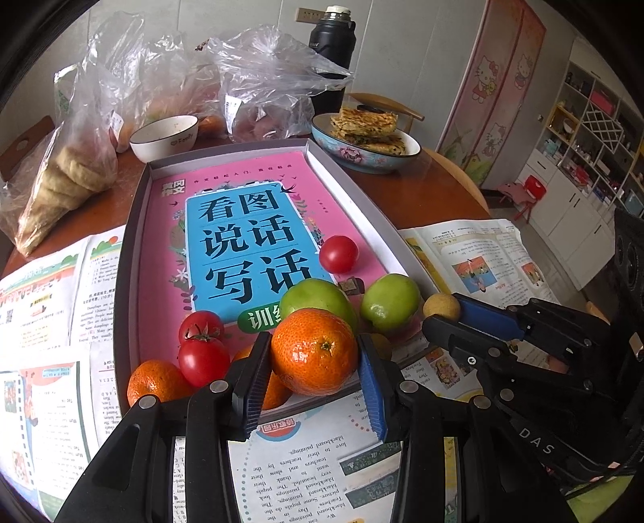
**Tell me if the tangerine @ x=314, y=347 is wider than 60 mm. Reply YES or NO.**
NO

**Would you say the white bowl @ x=173, y=135 or the tangerine @ x=314, y=347 is farther from the camera?**
white bowl

